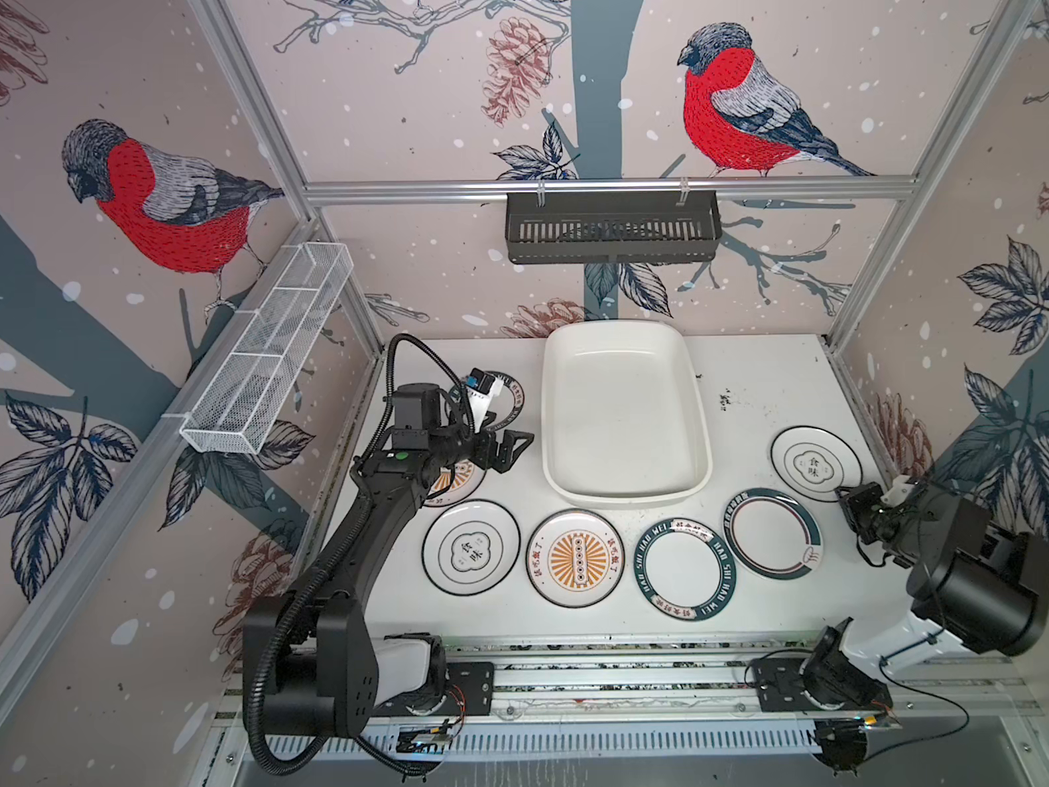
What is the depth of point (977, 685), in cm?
75.9
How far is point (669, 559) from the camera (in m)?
0.88
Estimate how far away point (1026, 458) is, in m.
0.72
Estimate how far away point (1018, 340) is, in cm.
72.2
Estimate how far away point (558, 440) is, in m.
1.03
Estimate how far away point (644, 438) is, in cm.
103.5
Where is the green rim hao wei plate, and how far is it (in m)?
(685, 568), 0.864 m
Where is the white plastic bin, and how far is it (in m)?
(625, 425), 1.058 m
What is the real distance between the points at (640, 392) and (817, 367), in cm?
45.2
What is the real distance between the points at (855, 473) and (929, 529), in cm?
37.1
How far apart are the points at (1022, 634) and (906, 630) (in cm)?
11.4
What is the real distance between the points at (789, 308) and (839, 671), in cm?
81.4
